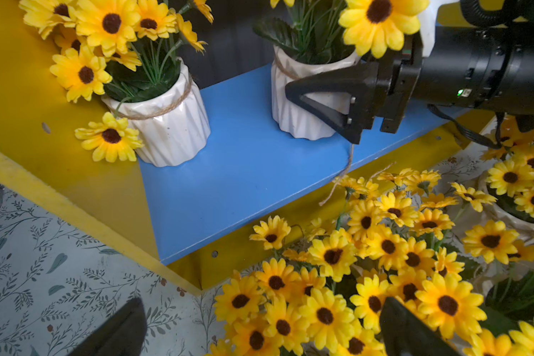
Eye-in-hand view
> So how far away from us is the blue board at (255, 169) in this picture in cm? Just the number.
26.3
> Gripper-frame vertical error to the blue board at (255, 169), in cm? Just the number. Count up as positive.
-2.7
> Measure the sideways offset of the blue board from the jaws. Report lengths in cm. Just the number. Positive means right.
-0.6
